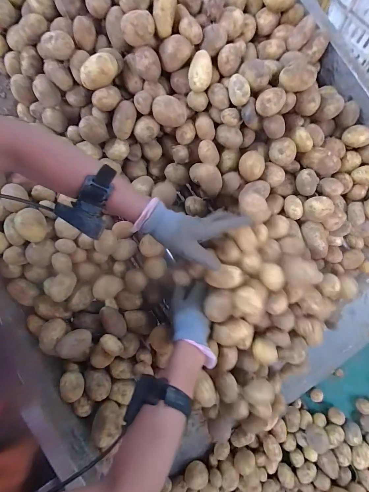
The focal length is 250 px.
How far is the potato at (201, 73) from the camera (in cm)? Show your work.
Edges: (202, 49), (199, 92)
Actual size: about 7.4 cm
Apparent size = sqrt((202 - 199)^2 + (92 - 49)^2) = 43 px
Depth = focal length * actual size / apparent size = 250 * 7.4 / 43 = 43.0 cm
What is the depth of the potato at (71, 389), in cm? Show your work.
Edges: (71, 371), (71, 403)
Actual size: about 5.5 cm
Apparent size = 403 - 371 = 32 px
Depth = focal length * actual size / apparent size = 250 * 5.5 / 32 = 43.0 cm
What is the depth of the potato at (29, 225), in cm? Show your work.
Edges: (31, 208), (31, 242)
Actual size: about 5.9 cm
Apparent size = 242 - 208 = 34 px
Depth = focal length * actual size / apparent size = 250 * 5.9 / 34 = 43.4 cm
